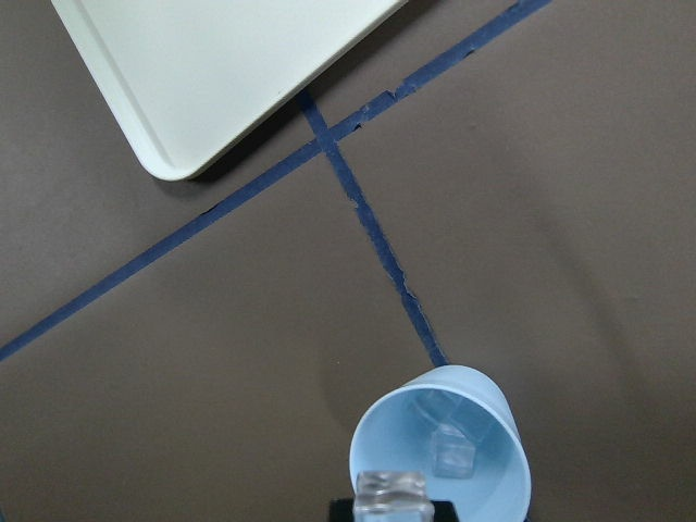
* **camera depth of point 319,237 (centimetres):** 31.8
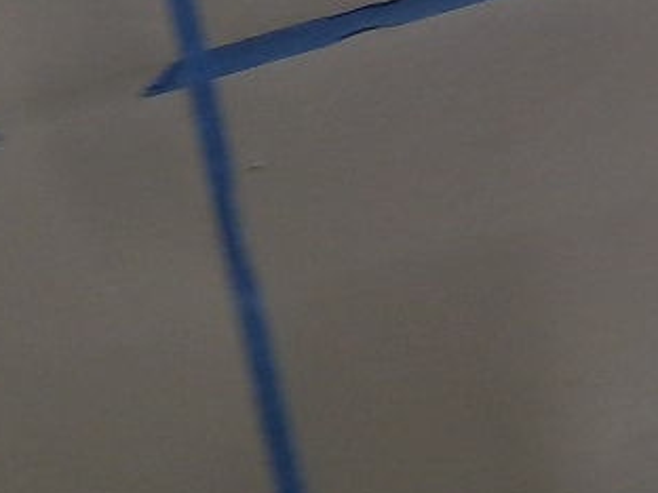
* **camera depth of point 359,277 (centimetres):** 32.3
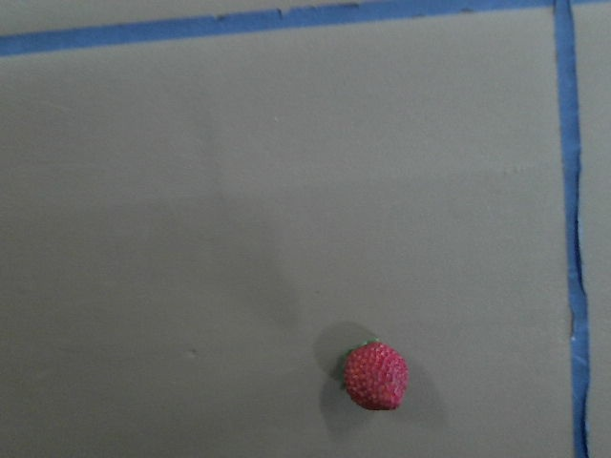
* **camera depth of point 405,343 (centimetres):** 22.2
